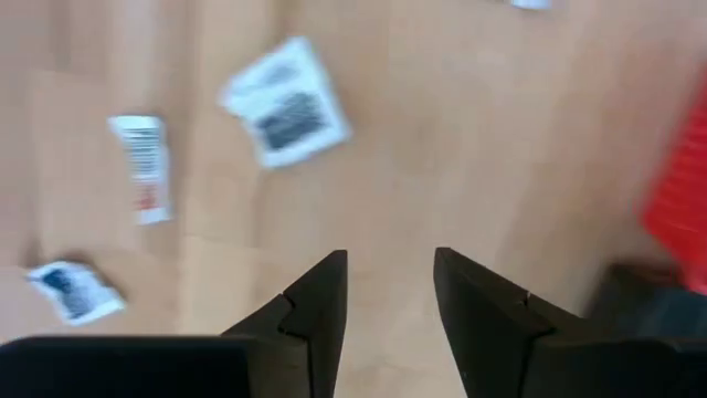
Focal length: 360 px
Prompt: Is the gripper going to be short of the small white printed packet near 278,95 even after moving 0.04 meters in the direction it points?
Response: Yes.

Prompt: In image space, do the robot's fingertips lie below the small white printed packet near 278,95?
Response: Yes.

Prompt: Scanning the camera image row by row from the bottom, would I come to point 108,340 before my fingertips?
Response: Yes.

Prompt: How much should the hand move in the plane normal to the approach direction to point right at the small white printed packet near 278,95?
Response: 0.049 meters to the left, then 0.042 meters up.

